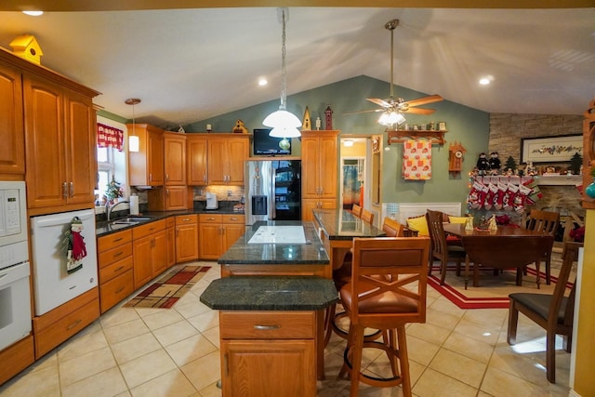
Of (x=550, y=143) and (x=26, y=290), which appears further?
(x=550, y=143)

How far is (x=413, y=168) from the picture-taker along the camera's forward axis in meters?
4.73

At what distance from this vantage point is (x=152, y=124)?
440cm

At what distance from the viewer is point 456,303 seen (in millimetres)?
2943

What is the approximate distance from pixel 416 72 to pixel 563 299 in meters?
3.40

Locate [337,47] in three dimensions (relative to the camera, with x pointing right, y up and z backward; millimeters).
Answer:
(504, 1922, -3400)

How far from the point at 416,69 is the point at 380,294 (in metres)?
3.77

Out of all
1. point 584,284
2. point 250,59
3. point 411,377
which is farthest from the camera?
point 250,59

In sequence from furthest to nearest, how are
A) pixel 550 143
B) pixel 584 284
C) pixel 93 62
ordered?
1. pixel 550 143
2. pixel 93 62
3. pixel 584 284

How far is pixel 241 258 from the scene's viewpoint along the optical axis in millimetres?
1593

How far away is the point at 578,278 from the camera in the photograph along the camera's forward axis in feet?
5.18

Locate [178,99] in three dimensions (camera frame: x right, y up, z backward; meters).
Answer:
(-1.64, 1.37, -3.66)

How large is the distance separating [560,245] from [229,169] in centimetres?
544

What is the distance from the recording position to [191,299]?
9.94 feet

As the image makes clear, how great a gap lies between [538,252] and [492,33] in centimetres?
254

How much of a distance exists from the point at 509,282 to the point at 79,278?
4851mm

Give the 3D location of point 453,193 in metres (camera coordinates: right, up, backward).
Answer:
(2.82, 0.08, -4.82)

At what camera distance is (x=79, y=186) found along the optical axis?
7.54ft

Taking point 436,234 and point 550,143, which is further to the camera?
point 550,143

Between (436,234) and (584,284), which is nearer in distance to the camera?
(584,284)

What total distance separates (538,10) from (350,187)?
17.3 ft

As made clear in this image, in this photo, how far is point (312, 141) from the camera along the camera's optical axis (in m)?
4.34

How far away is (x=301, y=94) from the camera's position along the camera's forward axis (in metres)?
4.75
